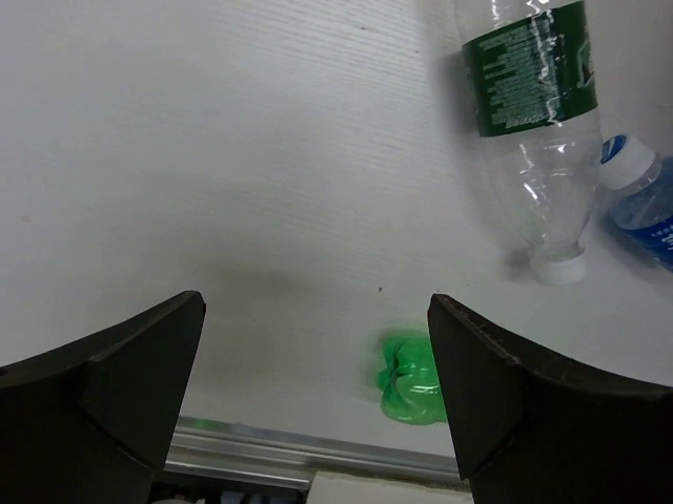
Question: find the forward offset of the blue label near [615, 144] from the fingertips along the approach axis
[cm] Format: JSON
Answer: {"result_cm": 13.5}

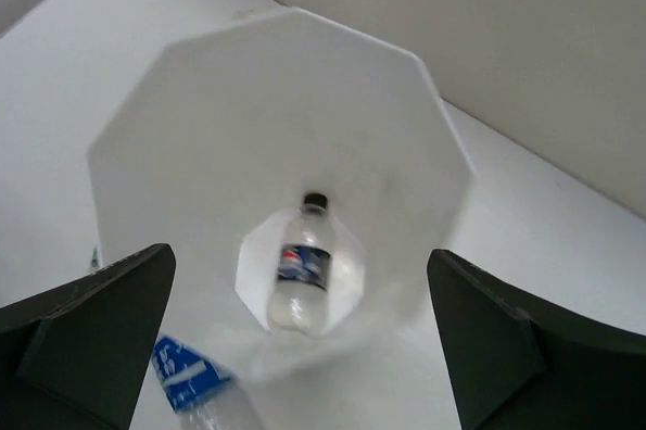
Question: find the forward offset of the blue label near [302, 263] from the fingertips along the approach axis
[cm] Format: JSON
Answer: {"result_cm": 16.0}

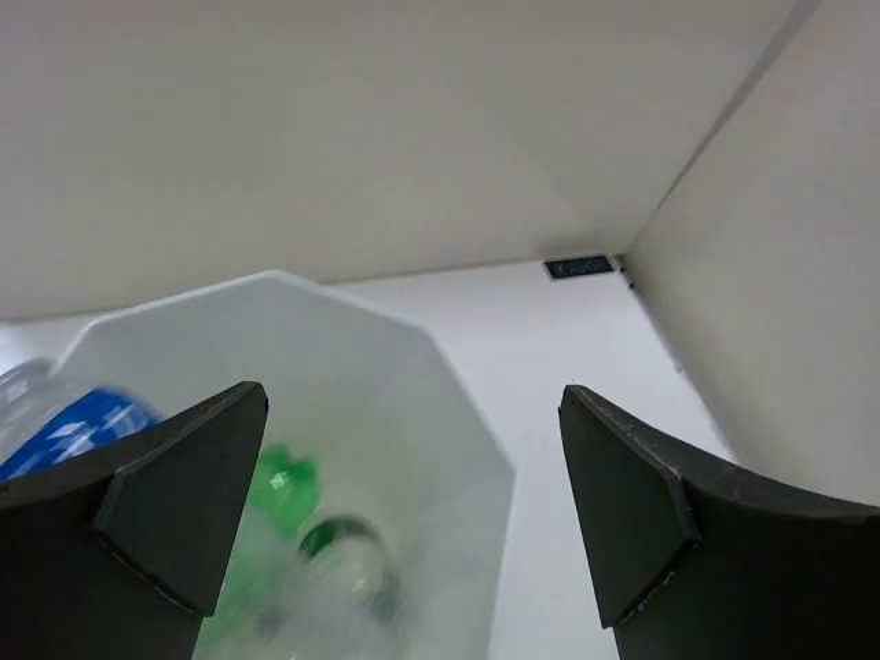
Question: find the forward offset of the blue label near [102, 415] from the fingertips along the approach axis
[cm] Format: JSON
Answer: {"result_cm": 1.6}

